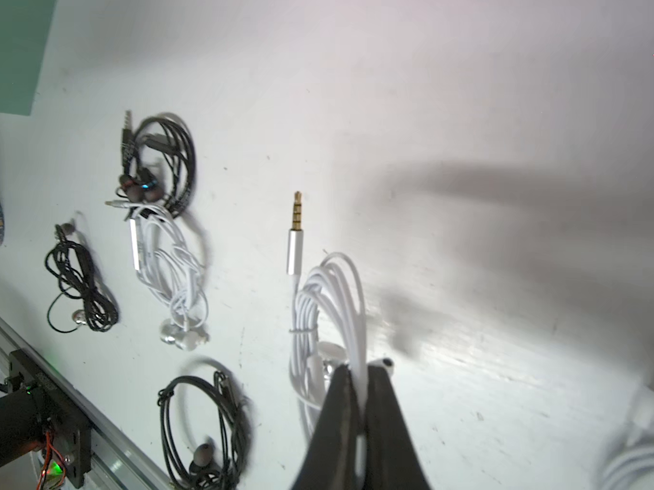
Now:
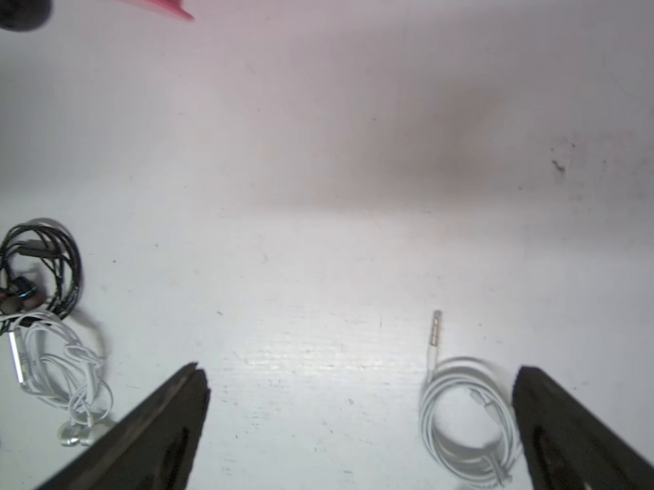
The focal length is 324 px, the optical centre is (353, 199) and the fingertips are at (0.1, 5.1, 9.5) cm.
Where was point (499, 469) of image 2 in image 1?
out of view
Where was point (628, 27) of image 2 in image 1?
out of view
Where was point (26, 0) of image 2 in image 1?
out of view
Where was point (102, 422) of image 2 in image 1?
[196, 330]
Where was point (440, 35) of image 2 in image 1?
out of view
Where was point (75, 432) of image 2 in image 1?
[172, 331]
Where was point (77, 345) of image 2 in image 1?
[182, 247]
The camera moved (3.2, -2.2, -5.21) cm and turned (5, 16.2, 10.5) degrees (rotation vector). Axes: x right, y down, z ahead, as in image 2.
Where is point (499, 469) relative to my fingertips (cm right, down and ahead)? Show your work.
In image 1: out of view, so can't triangulate
Depth ≈ 17.3 cm
Right of the camera ≈ 7.8 cm
Down from the camera ≈ 13.5 cm
Offset = (right, down, depth) − fingertips = (7.8, 13.5, 17.3) − (0.1, 5.1, 9.5) = (7.7, 8.4, 7.8) cm
Would the fingertips close on that exact spot? no
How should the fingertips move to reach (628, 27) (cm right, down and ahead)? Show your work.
In image 1: out of view, so can't triangulate
Depth ≈ 15.8 cm
Right of the camera ≈ 13.5 cm
Down from the camera ≈ -7.9 cm
Offset = (right, down, depth) − fingertips = (13.5, -7.9, 15.8) − (0.1, 5.1, 9.5) = (13.4, -13.0, 6.3) cm
Would the fingertips close on that exact spot? no
